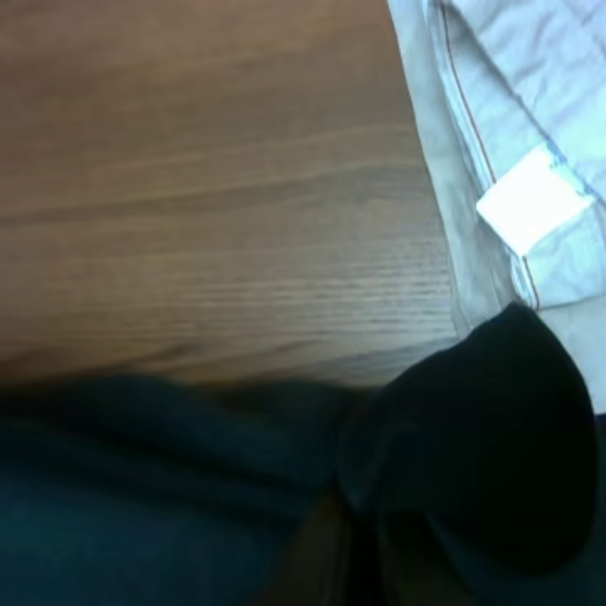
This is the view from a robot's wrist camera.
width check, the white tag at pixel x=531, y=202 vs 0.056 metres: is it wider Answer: no
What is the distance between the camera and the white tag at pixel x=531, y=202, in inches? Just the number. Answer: 9.1
